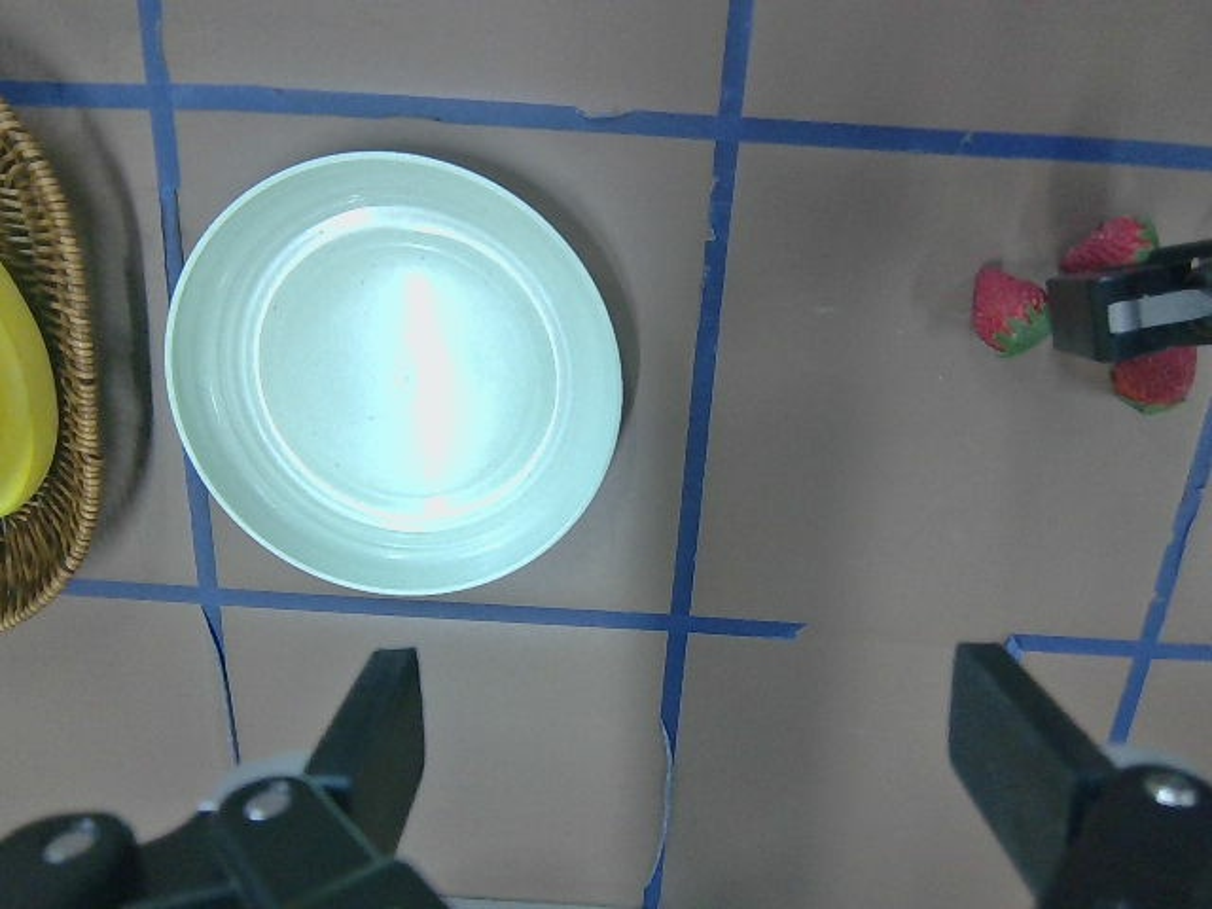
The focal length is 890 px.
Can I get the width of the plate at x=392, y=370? About 19.6 cm.
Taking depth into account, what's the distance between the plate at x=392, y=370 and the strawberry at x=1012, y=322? About 26.8 cm.
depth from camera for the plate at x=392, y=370 About 40.2 cm.
